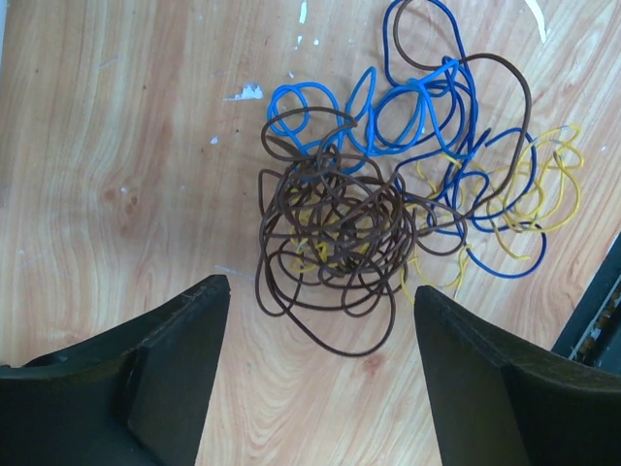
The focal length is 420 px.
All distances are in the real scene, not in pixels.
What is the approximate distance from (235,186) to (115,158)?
57mm

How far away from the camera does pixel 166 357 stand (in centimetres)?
9.3

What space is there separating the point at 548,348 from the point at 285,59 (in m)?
0.241

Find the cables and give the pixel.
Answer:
(370,204)

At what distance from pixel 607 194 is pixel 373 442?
21.6 cm

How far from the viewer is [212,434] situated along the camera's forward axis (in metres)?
0.271

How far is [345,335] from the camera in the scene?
0.251 m

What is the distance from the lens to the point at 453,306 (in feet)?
0.380

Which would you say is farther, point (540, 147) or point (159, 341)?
point (540, 147)

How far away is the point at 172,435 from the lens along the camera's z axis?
0.319ft

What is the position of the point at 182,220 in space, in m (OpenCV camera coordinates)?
(-0.065, -0.006, 0.216)

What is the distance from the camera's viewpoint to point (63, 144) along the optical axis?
7.77 inches

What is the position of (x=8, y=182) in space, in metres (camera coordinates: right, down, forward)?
(-0.144, -0.024, 0.202)

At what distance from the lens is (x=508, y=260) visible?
24.2cm

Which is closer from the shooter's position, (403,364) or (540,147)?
(540,147)

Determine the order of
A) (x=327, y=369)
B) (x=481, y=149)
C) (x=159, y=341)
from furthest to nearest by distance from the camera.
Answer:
(x=327, y=369) > (x=481, y=149) > (x=159, y=341)

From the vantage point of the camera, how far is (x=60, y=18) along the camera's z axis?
179 mm

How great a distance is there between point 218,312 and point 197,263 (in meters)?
0.093
